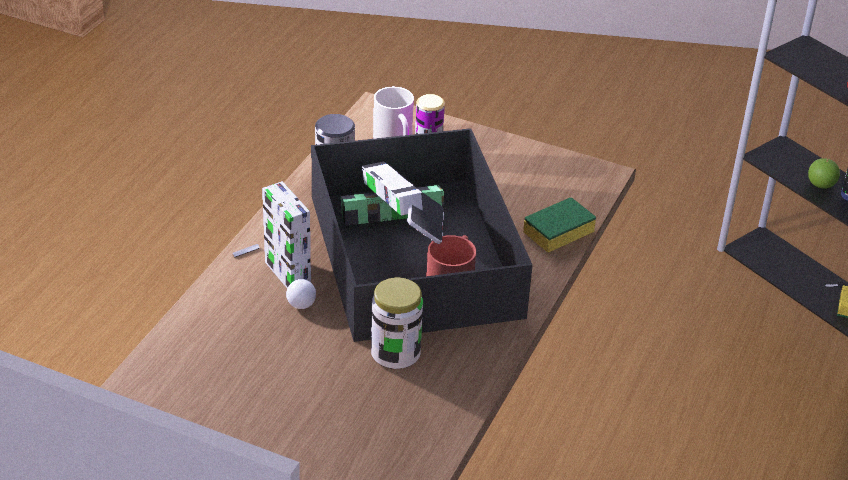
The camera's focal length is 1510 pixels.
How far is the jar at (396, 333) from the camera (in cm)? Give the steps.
Actual span ~ 14.9 cm
Opposite edges: (395, 368), (398, 278)
Apparent span = sqrt((398 - 395)**2 + (368 - 278)**2) = 90 px
Distance from the camera = focal length * actual span / apparent span = 1510 * 14.9 / 90 = 250.0 cm
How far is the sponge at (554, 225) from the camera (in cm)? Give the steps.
Actual span ~ 12.1 cm
Opposite edges: (530, 237), (588, 211)
Apparent span = sqrt((588 - 530)**2 + (237 - 211)**2) = 64 px
Distance from the camera = focal length * actual span / apparent span = 1510 * 12.1 / 64 = 285.5 cm
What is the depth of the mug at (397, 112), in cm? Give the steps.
Actual span ~ 7.3 cm
Opposite edges: (374, 112), (412, 112)
Apparent span = 412 - 374 = 38 px
Distance from the camera = focal length * actual span / apparent span = 1510 * 7.3 / 38 = 290.1 cm
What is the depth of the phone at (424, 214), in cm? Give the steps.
Actual span ~ 6.6 cm
Opposite edges: (411, 205), (442, 227)
Apparent span = sqrt((442 - 411)**2 + (227 - 205)**2) = 38 px
Distance from the camera = focal length * actual span / apparent span = 1510 * 6.6 / 38 = 262.3 cm
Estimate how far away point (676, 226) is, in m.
4.268
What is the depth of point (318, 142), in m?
2.804
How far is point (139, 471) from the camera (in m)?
1.701
